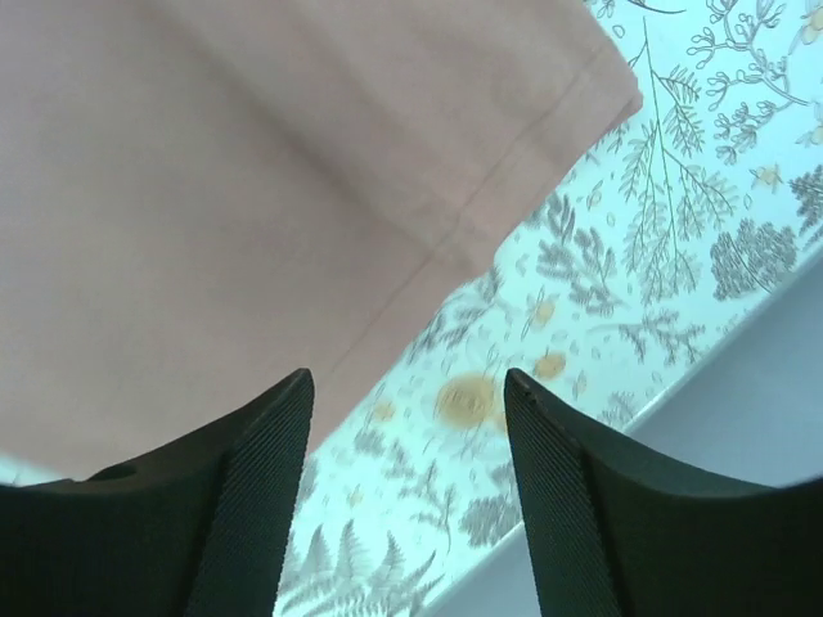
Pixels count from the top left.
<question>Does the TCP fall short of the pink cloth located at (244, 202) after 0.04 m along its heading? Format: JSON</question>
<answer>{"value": true}</answer>
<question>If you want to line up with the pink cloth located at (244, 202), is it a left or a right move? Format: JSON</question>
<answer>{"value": "left"}</answer>
